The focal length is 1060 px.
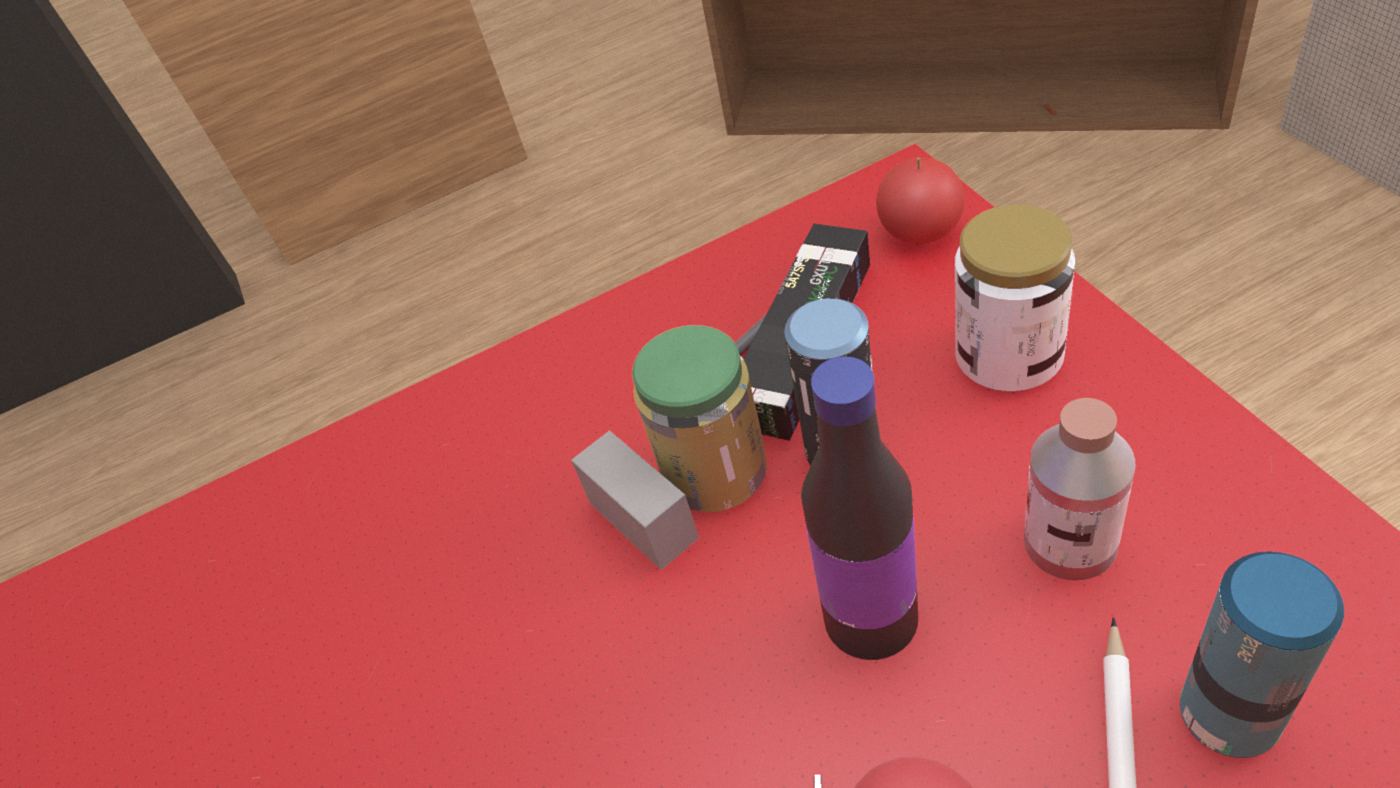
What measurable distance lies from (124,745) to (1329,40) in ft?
5.96

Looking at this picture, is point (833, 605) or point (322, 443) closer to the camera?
point (833, 605)

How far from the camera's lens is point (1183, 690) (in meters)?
0.60

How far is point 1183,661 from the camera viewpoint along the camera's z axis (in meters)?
0.63

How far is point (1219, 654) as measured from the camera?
527 millimetres

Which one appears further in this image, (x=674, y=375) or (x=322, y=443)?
(x=322, y=443)

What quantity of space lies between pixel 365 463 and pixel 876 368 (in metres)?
0.41

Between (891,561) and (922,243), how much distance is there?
379 millimetres

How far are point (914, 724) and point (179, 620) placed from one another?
20.91 inches

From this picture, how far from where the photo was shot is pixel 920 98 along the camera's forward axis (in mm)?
2017

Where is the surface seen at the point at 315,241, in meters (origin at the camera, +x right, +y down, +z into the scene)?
(-0.740, -0.294, 2.044)

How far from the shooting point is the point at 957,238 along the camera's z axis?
0.90 m

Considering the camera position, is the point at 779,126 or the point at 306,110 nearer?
the point at 306,110

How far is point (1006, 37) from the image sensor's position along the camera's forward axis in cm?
199.7

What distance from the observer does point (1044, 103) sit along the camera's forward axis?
1.93 m

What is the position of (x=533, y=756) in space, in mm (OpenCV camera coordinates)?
(-103, 225, 660)

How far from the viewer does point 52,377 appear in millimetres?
1914
